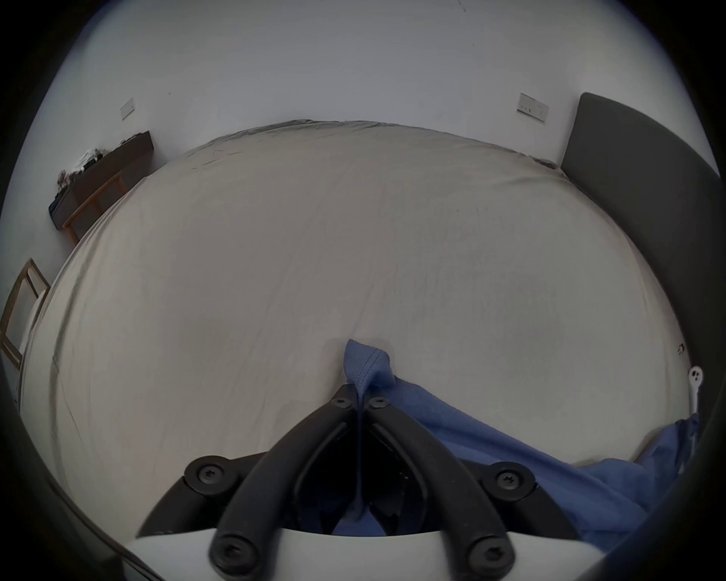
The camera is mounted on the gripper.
What's the distance to the spot at pixel x=379, y=404 from the camera position? In cm, please.
8.6 cm.
what is distance between the spot at pixel x=463, y=208 and the spot at pixel x=445, y=180
In cm, please.
10.0 cm.
What is the direct line distance between the spot at pixel x=379, y=404 and the spot at pixel x=224, y=396? In cm, please.
10.4 cm.
From the camera, how far is the spot at pixel x=224, y=396? In cm, please.
11.2 cm.
Of the two, the spot at pixel x=445, y=180 and the spot at pixel x=401, y=253, which one is farther back?
The spot at pixel x=445, y=180.
Estimate the camera's range to the spot at pixel x=432, y=127. In cm, please.
71.8 cm.
How far is the spot at pixel x=404, y=389 from me, looking through this camera? In cm, please.
12.2 cm.
depth from camera for the spot at pixel x=463, y=208
In cm, please.
26.6 cm.
